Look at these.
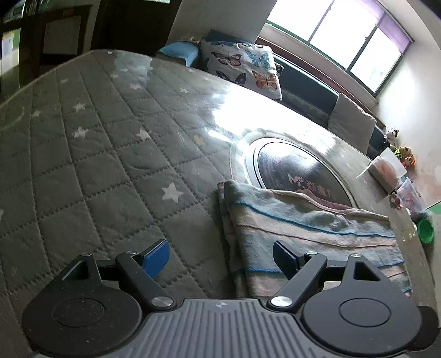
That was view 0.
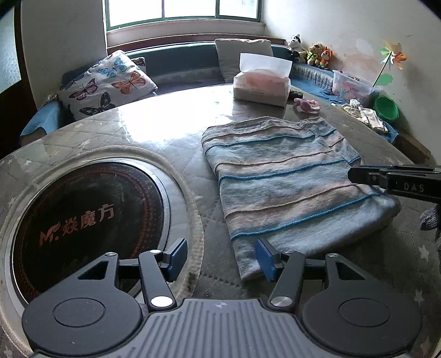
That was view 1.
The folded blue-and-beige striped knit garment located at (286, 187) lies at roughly 21 cm from the camera.
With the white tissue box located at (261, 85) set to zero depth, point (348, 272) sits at -32 cm.
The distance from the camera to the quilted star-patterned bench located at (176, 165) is 26 cm.
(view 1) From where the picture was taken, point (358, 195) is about 19 cm away.
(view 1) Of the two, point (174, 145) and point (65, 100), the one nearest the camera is point (174, 145).
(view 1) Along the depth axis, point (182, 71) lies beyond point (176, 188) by 131 cm.
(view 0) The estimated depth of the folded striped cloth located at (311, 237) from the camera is 25 cm.
